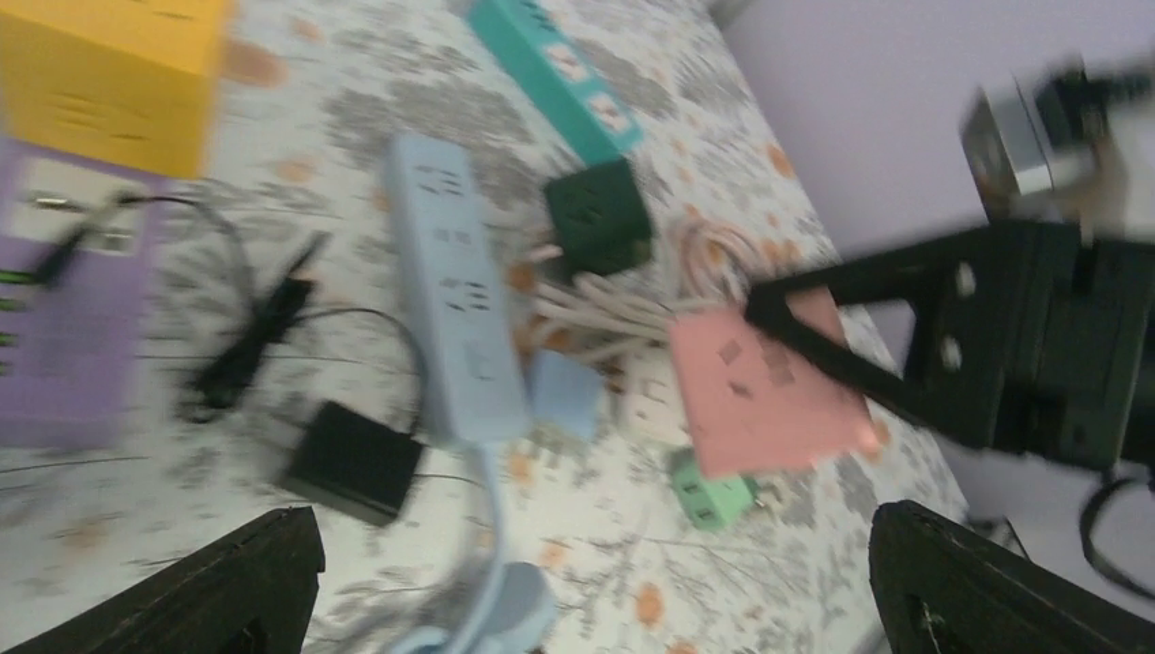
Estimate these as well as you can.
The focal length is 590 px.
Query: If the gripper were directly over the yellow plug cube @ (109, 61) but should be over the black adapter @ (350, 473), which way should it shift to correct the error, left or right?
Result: right
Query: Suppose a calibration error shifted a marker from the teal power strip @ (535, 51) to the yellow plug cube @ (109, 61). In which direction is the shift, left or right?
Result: left
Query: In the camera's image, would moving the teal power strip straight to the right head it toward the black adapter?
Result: no
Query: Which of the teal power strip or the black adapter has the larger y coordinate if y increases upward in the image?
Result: the teal power strip
